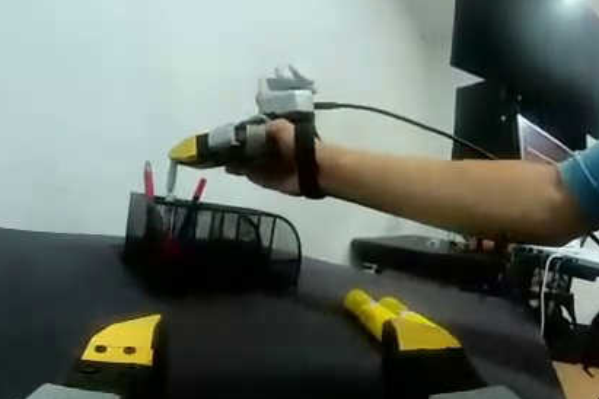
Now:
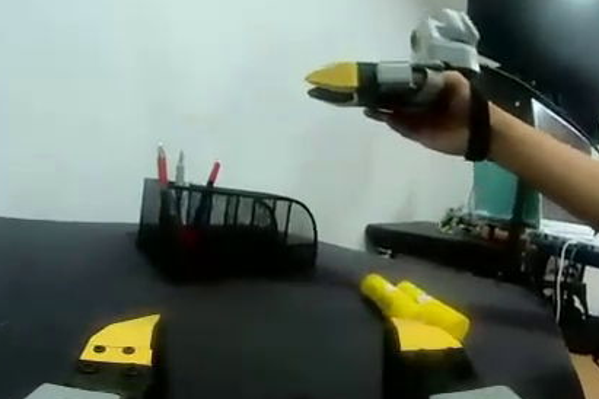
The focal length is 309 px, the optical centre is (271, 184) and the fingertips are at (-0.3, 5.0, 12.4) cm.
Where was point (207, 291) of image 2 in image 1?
[193, 305]
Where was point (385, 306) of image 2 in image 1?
[368, 320]
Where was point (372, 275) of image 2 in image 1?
[355, 291]
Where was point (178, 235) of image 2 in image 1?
[163, 248]
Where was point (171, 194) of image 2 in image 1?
[156, 208]
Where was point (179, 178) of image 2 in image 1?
[168, 192]
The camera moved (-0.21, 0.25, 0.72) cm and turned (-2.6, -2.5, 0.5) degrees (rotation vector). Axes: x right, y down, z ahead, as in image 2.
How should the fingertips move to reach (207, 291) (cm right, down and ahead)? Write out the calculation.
Match in image 1: (193, 305)
Lens distortion: small
Without the rotation = (193, 305) rotated by (2.6, 2.5, -0.5) degrees = (209, 289)
Disparity in x = 209 - 207 = 2 px, too small to triangulate
Estimated depth ~ 29.5 cm
Right of the camera ~ -6.5 cm
Down from the camera ~ 10.9 cm
Offset = (right, down, depth) - fingertips = (-6.5, 10.9, 29.5) - (-0.3, 5.0, 12.4) = (-6.2, 5.9, 17.1) cm
Between the fingers? no
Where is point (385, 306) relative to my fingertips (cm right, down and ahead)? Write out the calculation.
Match in image 1: (368, 320)
Lens distortion: too large to triangulate
Estimated depth ~ 27.9 cm
Right of the camera ~ 11.5 cm
Down from the camera ~ 12.3 cm
Offset = (right, down, depth) - fingertips = (11.5, 12.3, 27.9) - (-0.3, 5.0, 12.4) = (11.8, 7.3, 15.5) cm
Between the fingers? no
